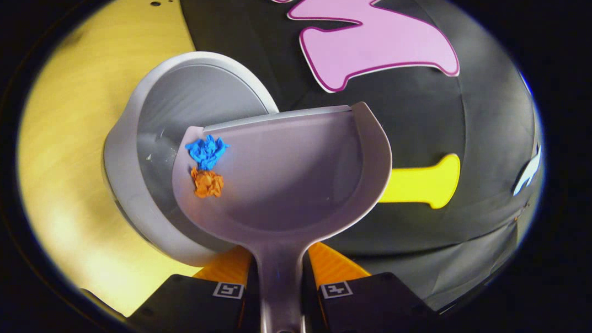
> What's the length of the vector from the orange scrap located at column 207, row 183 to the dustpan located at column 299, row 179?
about 9.0 cm
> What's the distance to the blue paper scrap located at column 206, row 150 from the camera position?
about 17.0 cm
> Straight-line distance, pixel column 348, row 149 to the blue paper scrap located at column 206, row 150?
about 14.9 cm
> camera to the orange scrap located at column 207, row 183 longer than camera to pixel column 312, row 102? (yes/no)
no
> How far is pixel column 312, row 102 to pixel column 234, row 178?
about 24.8 cm
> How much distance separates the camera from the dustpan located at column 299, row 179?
about 17.0 cm
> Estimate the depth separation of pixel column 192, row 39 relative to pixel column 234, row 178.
about 16.5 cm
